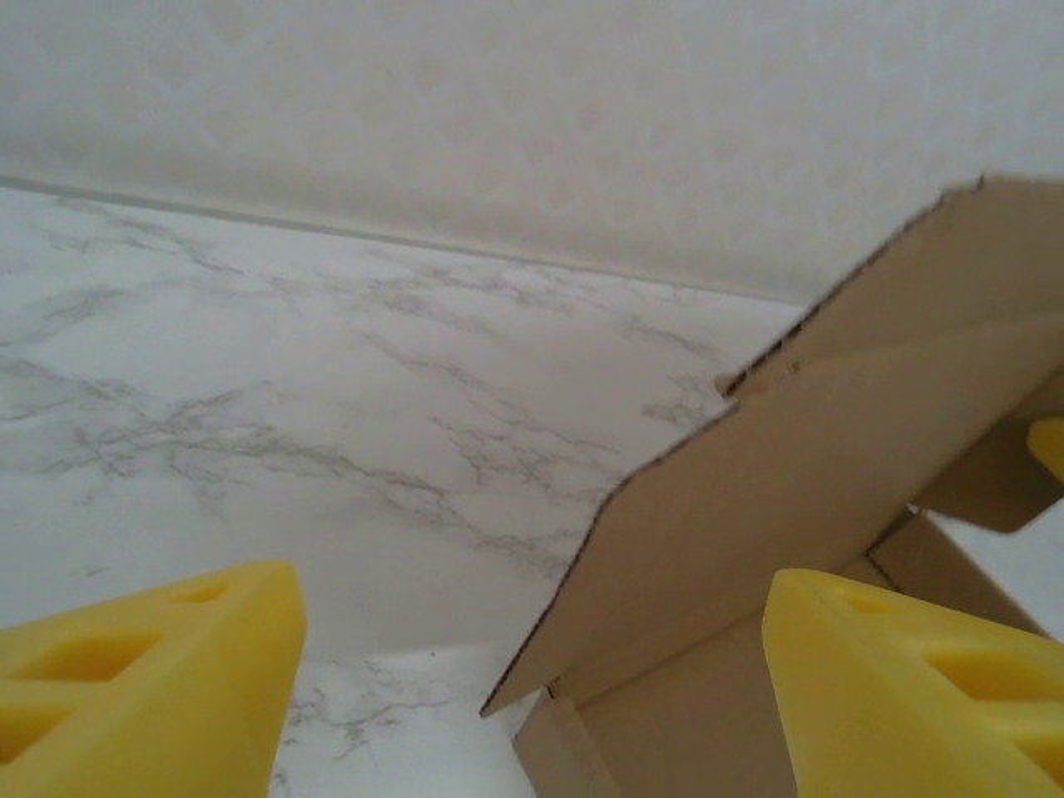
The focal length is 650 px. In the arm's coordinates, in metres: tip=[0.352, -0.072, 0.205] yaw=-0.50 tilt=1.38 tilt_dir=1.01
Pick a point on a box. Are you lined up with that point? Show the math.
Box: pixel (888, 411)
Spot straight below the gripper: below the image
Gap right in the image ≈ 0.105 m
Gap up in the image ≈ 0.083 m
Image right, in the arm's axes = (cos(yaw), sin(yaw)) = (cos(-0.50), sin(-0.50)) = (0.878, -0.479)
Image up, in the arm's axes = (-sin(yaw), cos(yaw)) = (0.479, 0.878)
Move = gap right × image right + gap up × image up = 0.105 × (0.878, -0.479) + 0.083 × (0.479, 0.878) = (0.132, 0.023) m
Goal = tip + move = (0.352, -0.072) + (0.132, 0.023) = (0.484, -0.049) m
Length of the move = √(0.132² + 0.023²) = 0.134 m
Lined up (within 0.02 m)? 0.134 ≥ 0.02, so no
